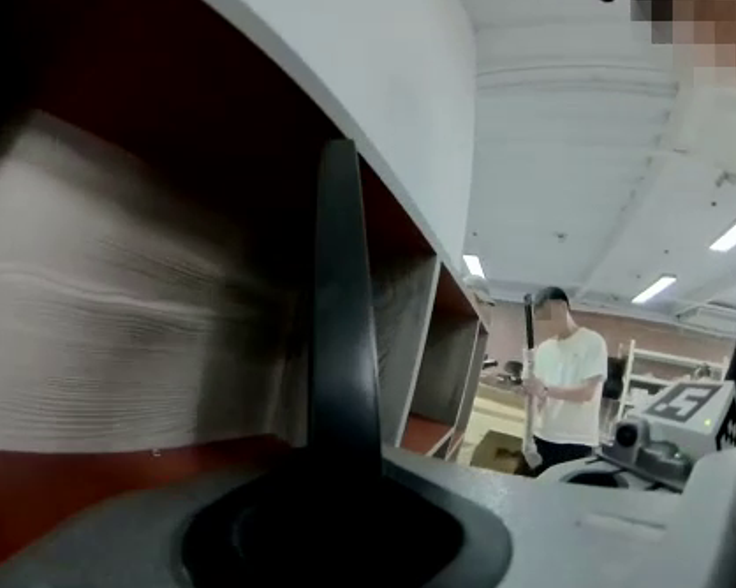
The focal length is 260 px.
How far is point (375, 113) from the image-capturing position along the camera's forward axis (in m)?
0.35

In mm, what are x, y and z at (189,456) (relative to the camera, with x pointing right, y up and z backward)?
(-130, -120, -149)

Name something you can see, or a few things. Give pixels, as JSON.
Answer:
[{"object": "person", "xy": [566, 379]}]

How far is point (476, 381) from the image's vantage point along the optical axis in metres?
0.66

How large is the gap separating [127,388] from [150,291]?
67 mm

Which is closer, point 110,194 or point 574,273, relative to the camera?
point 110,194

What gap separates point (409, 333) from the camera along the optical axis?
206 millimetres

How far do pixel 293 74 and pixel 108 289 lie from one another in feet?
0.51

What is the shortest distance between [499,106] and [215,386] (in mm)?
2277

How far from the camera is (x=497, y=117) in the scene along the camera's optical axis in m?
1.71

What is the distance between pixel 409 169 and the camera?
46.0 cm

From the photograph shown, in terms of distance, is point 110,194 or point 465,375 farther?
point 465,375

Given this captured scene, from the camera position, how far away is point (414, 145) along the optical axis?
18.57 inches

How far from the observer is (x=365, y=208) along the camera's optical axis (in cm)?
16.6

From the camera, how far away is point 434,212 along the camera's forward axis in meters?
0.59

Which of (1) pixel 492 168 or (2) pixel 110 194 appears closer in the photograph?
(2) pixel 110 194

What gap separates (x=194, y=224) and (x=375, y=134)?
29.4cm

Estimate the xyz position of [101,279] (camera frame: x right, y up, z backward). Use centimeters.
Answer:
(-15.6, 1.3, -11.3)
